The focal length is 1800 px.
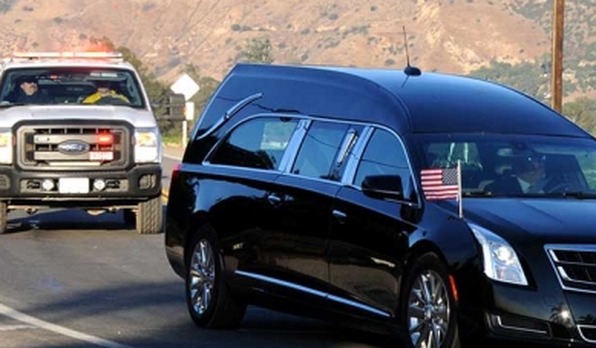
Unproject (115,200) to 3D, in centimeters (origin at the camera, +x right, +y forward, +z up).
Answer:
(-225, 2233, -32)

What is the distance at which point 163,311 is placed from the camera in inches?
567

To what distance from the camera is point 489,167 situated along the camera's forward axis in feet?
38.5

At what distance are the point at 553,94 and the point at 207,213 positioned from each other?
781 inches

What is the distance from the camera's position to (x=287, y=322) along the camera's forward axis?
1377cm

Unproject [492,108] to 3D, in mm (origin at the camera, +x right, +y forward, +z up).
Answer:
(1347, 12430, 456)

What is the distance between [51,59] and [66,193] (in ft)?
9.66

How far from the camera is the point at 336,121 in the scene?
41.3ft

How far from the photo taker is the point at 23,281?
16.8m

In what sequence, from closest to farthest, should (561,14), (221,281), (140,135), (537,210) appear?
(537,210)
(221,281)
(140,135)
(561,14)

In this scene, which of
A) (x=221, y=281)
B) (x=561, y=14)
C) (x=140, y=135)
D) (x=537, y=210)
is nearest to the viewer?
(x=537, y=210)

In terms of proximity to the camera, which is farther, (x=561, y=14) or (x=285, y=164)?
(x=561, y=14)

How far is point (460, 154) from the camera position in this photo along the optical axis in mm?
11853

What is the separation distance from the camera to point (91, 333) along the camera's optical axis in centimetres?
1298

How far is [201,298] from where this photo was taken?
13.5 m

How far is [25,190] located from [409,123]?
424 inches

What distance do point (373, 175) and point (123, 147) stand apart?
10688 millimetres

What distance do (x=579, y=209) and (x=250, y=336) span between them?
2883 mm

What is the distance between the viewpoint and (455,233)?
10.9 meters

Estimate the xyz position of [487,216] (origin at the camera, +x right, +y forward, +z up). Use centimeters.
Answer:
(116, 1093, -26)

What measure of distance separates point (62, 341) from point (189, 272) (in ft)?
5.13

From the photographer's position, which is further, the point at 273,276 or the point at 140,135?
the point at 140,135
